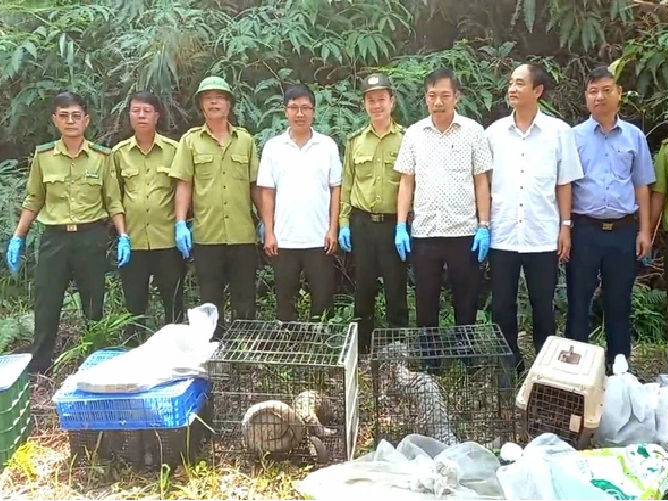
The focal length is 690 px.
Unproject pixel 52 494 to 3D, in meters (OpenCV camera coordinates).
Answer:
(-1.26, 1.09, 3.08)

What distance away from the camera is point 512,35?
6169mm

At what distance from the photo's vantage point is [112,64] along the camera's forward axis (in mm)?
5911

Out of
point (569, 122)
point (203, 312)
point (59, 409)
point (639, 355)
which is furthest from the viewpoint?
point (569, 122)

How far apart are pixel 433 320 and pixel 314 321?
2.52 feet

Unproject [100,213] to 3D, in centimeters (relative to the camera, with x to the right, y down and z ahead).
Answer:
(-149, -24, 440)

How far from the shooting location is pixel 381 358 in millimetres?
3267

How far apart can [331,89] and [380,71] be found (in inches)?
16.8

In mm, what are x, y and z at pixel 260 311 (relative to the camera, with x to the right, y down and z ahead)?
(-570, 474, 5342)

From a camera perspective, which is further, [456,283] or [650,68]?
[650,68]

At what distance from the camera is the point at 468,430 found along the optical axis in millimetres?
3345

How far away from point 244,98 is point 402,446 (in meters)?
3.46

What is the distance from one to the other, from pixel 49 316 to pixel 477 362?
2.71 metres

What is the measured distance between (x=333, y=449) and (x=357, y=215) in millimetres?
1645

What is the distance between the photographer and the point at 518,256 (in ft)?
13.2

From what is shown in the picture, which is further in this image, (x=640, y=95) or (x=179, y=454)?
(x=640, y=95)

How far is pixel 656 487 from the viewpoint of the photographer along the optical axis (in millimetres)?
2690

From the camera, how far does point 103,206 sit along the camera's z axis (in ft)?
14.6

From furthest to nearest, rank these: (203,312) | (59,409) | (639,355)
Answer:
(639,355)
(203,312)
(59,409)

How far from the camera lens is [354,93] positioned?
5.55 metres

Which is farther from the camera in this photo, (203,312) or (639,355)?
(639,355)

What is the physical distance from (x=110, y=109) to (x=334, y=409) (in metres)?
3.74

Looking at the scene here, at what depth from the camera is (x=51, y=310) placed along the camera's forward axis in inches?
172
